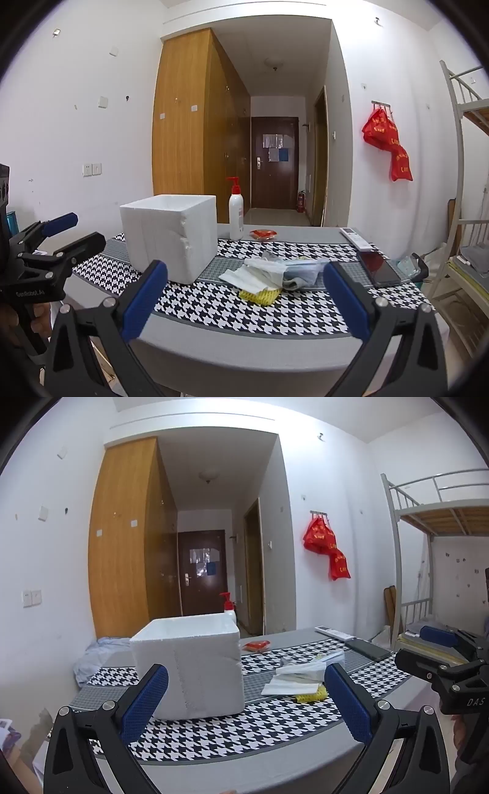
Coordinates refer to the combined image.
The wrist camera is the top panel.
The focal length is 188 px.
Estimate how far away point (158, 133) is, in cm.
162.9
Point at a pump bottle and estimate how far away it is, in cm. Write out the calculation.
Pixel: (236, 214)
Opposite edges: (234, 176), (237, 240)
Apparent span = √((237 - 234)² + (240 - 176)²) = 64 px
True span ≈ 20.0 cm
Distance = focal length × true span / apparent span = 188 × 20.0 / 64 = 58.8 cm
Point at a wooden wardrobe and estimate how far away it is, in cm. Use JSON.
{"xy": [183, 122], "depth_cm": 155.9}
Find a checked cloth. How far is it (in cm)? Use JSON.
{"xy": [214, 302], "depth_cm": 30.8}
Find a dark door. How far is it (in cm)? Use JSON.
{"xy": [275, 161], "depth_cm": 393.3}
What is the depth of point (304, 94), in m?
3.35
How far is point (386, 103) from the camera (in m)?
1.06
